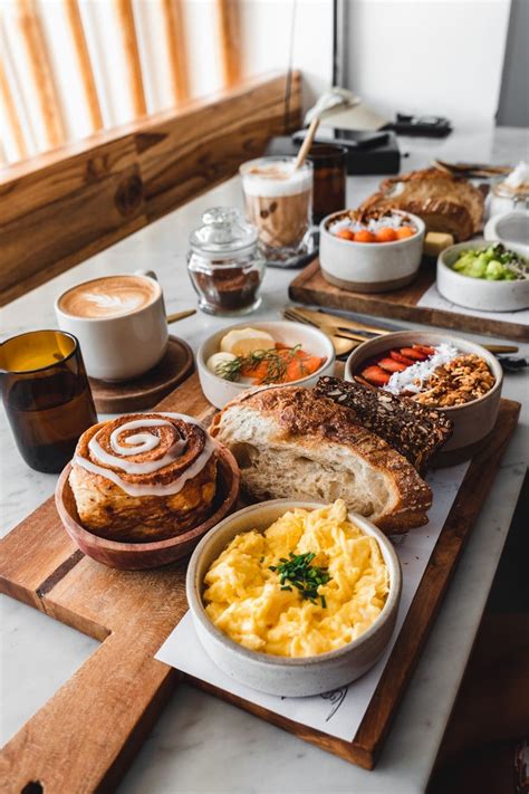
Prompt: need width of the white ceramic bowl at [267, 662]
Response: 12.2 cm

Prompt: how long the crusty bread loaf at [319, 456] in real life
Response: 16.1 cm

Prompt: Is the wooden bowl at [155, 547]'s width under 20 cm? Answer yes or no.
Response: yes

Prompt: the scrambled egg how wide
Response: 11.3 cm

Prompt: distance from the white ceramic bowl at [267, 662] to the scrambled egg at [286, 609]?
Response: 4.4 cm

